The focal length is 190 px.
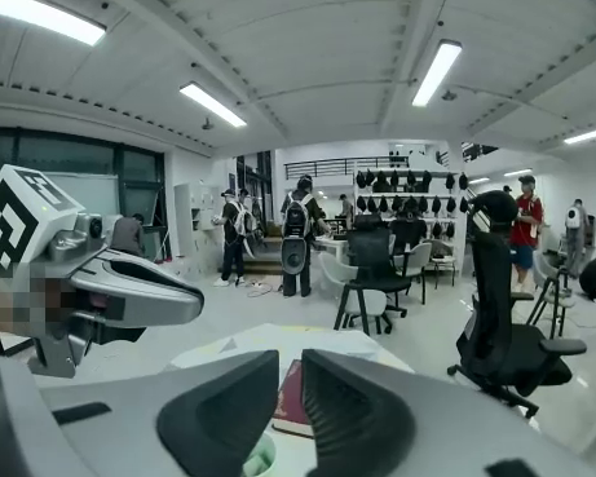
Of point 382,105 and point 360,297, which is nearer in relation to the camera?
point 360,297

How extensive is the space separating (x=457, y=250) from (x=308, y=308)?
2.776 meters

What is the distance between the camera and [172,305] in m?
0.126

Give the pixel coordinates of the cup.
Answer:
(255, 458)

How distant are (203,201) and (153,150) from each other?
1443 millimetres

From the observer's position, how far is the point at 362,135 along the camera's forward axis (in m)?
3.507

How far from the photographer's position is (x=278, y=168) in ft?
15.839

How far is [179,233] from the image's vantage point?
11.054 feet

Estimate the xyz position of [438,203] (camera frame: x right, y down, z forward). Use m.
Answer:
(2.300, -0.606, 2.794)

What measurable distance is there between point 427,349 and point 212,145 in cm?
520.5

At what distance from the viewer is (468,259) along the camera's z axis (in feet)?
11.134

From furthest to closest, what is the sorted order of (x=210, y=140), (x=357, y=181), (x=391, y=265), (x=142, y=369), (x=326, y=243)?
(x=210, y=140), (x=357, y=181), (x=326, y=243), (x=391, y=265), (x=142, y=369)

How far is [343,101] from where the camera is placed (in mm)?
2682

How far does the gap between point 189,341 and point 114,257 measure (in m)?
1.902

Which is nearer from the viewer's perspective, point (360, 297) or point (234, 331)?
point (360, 297)

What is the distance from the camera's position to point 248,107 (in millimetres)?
2727

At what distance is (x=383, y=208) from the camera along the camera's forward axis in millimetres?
3090

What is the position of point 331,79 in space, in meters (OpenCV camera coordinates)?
(0.440, -2.061, 2.143)
